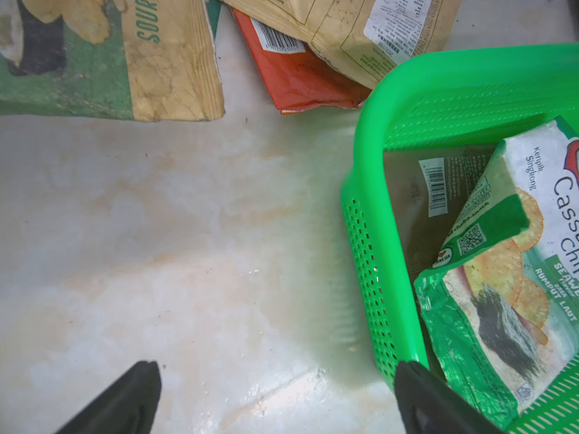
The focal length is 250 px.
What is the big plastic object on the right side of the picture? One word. basket
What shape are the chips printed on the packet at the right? roughly round
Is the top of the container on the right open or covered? open
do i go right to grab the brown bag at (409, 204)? yes
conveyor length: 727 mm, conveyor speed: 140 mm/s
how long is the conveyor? The conveyor is 727 mm long.
